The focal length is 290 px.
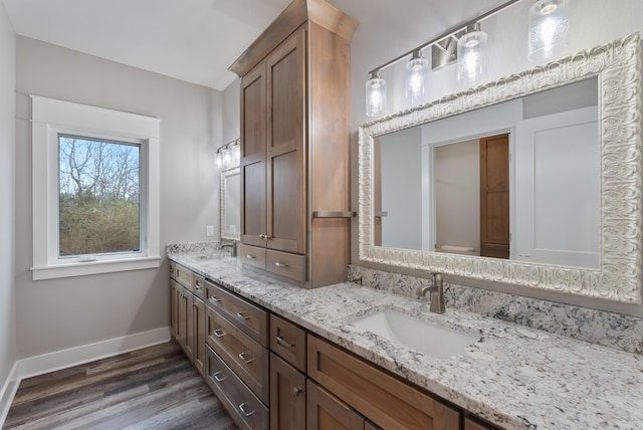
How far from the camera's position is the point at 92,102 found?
2.58 m

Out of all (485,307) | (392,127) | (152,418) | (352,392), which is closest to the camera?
(352,392)

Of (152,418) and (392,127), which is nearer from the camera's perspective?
(392,127)

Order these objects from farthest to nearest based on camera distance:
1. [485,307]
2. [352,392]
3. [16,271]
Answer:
1. [16,271]
2. [485,307]
3. [352,392]

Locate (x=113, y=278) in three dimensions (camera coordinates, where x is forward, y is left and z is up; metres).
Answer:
(2.68, 1.94, -0.59)

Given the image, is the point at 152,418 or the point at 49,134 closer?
the point at 152,418

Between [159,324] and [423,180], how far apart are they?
2906 mm

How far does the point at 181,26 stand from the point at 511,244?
8.52 feet

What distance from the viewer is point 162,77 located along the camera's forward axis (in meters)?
2.93

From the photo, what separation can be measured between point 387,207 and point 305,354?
842 mm

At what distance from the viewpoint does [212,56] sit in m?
2.61

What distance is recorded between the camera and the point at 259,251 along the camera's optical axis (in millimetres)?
1922

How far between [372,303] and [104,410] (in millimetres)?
1986

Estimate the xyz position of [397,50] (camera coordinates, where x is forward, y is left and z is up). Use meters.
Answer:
(1.48, -0.39, 0.84)

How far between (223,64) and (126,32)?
2.55 ft

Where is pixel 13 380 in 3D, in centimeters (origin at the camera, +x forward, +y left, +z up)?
(212, 227, -122)

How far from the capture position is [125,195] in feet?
9.25

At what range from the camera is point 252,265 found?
2.02 metres

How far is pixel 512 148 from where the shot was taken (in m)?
1.10

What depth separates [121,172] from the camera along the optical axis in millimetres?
2814

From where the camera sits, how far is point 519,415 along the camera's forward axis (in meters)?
0.58

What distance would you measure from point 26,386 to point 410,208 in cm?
309

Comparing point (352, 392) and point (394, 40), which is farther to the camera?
point (394, 40)
